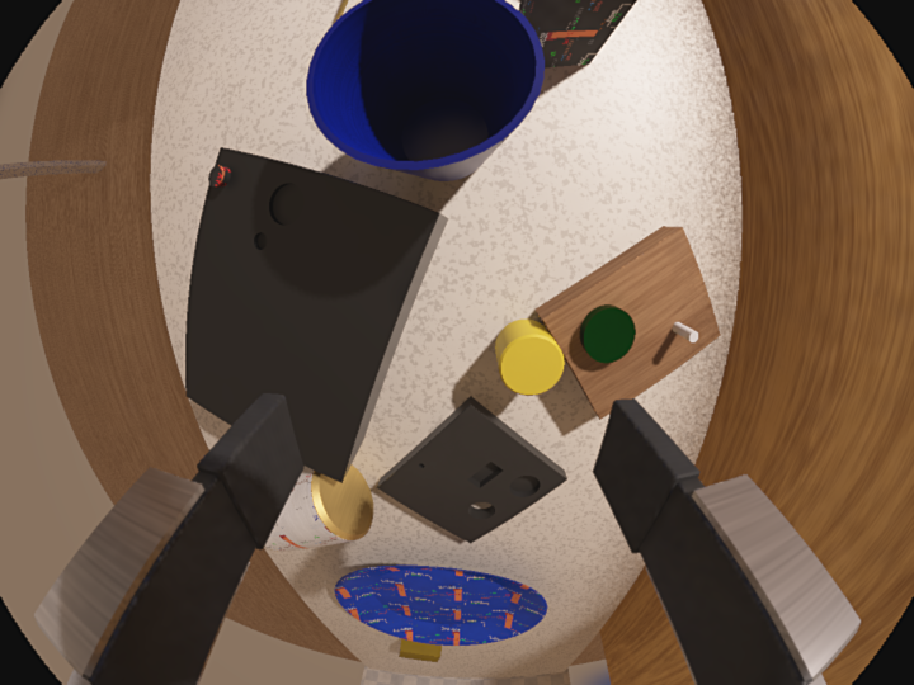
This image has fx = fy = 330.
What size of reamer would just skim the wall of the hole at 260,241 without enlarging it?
10 mm.
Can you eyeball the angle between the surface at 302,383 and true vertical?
90 deg.
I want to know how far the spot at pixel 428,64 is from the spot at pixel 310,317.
156 mm.
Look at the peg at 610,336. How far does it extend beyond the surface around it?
9 mm.
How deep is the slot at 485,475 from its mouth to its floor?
8 mm.
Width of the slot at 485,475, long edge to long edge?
15 mm.
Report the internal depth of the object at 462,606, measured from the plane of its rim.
24 mm.
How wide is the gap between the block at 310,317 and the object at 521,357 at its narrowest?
62 mm.
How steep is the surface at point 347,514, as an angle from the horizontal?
90 deg.
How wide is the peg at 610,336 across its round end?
36 mm.
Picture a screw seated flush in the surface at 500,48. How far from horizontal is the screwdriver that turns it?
8 deg.
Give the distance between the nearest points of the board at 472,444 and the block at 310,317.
35 mm.
